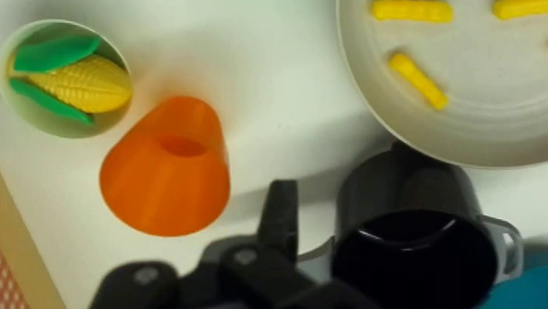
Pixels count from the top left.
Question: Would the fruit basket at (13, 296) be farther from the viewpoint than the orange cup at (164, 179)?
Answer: yep

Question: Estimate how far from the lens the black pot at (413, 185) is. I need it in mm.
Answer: 373 mm

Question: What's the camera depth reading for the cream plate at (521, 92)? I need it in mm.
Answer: 393 mm

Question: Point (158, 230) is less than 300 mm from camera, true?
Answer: nope

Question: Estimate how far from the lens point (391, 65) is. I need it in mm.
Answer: 377 mm

